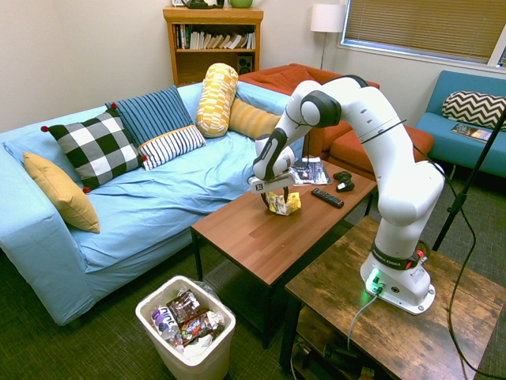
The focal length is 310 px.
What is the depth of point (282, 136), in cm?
103.3
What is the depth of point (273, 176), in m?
1.173
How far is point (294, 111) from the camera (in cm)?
98.3
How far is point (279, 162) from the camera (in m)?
1.178
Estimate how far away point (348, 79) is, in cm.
87.1
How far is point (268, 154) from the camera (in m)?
1.108
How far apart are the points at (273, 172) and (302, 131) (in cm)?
20.4
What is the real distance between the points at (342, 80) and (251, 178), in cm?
60.0
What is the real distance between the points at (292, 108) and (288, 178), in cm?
43.0
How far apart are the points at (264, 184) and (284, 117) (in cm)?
39.7
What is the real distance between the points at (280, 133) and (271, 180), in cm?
20.8
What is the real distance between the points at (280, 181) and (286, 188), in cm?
5.2
